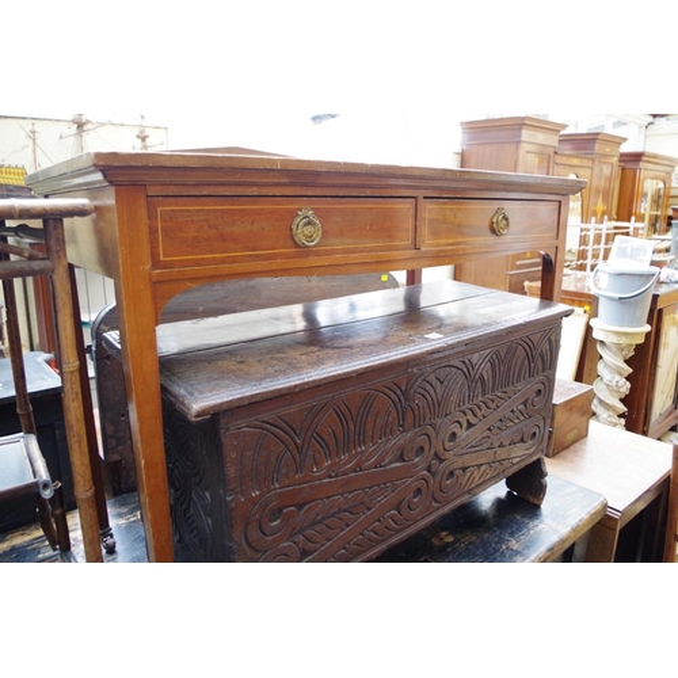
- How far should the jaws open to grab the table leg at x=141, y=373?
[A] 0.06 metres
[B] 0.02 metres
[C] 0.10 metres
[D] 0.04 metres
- [A]
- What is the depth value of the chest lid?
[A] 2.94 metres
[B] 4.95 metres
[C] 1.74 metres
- [C]
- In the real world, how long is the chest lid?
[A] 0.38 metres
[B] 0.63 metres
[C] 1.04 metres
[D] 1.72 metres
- [C]
